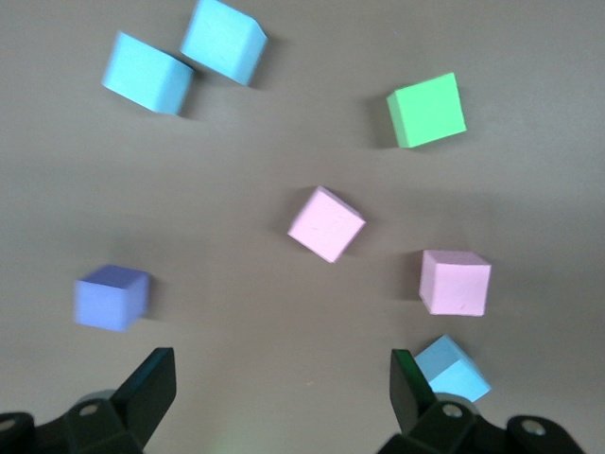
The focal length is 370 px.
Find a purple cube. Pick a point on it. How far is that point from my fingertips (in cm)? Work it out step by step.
Where the fingertips would meet: pixel (282, 369), depth ≈ 16.4 cm
Purple cube: pixel (113, 297), depth ≈ 44.7 cm
Ahead = object depth − fingertip depth = 44.7 − 16.4 = 28.3 cm
Right of the fingertips ≈ -22.5 cm
Down from the fingertips ≈ 1.9 cm
Distance = √(ahead² + right² + down²) = √(28.3² + (-22.5)² + 1.9²) = 36.2 cm
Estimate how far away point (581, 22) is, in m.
0.401
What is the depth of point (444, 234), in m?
0.464
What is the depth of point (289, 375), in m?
0.524
